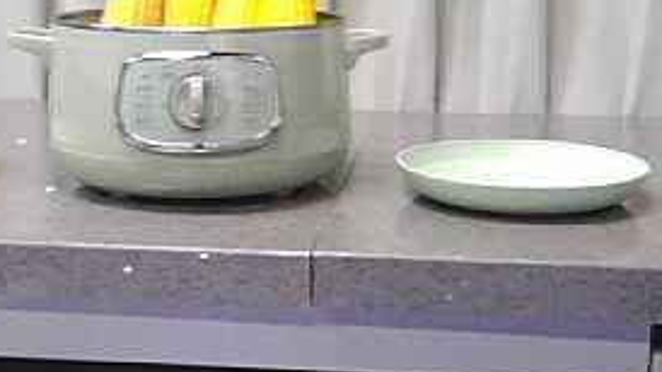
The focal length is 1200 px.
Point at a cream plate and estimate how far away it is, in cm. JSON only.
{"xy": [610, 172], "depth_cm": 96.0}
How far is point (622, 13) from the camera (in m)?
1.358
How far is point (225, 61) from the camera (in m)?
0.863
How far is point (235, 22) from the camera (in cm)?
101.5
